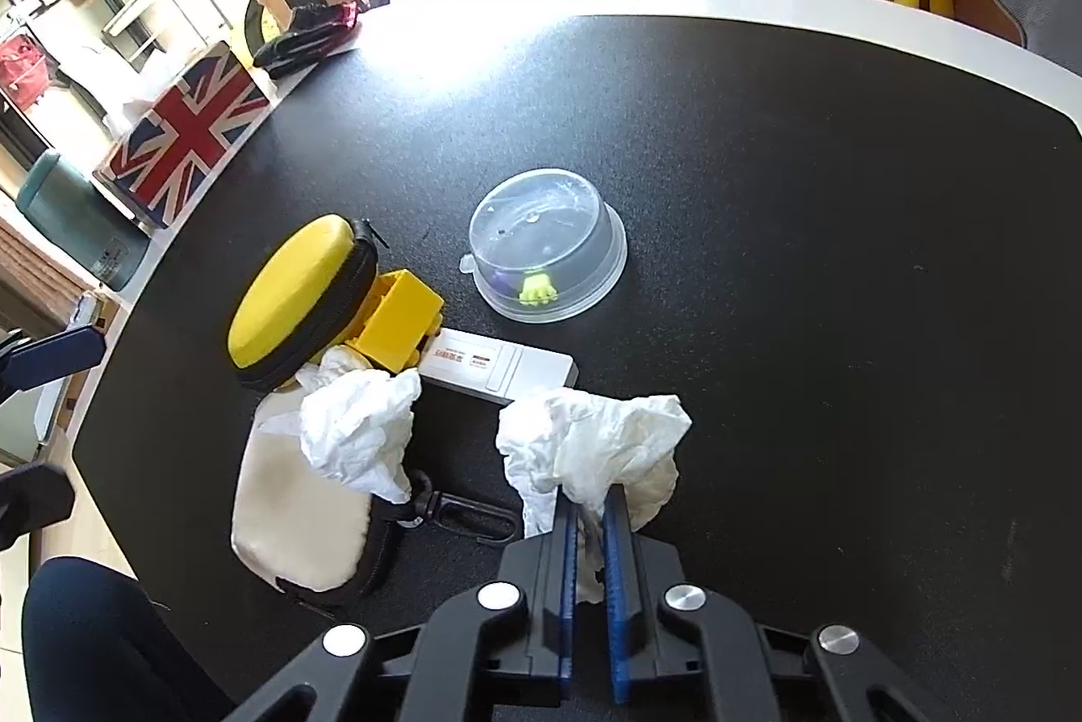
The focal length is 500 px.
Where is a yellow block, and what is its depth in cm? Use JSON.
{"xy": [398, 319], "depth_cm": 16.0}
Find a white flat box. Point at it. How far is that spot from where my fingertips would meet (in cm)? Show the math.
Where the fingertips would meet: pixel (588, 517), depth ~ 12.9 cm
White flat box: pixel (496, 367), depth ~ 16.2 cm
Forward = object depth - fingertip depth = 16.2 - 12.9 = 3.3 cm
Right of the fingertips ~ -3.0 cm
Down from the fingertips ~ -4.0 cm
Total distance = sqrt(forward**2 + right**2 + down**2) = sqrt(3.3**2 + (-3.0)**2 + (-4.0)**2) = 6.0 cm
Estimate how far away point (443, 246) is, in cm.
20.6
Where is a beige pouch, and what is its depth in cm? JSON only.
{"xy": [296, 510], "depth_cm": 14.8}
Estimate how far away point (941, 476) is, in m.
0.124
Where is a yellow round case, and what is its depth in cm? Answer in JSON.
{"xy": [296, 296], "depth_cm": 14.6}
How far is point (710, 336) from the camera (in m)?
0.161
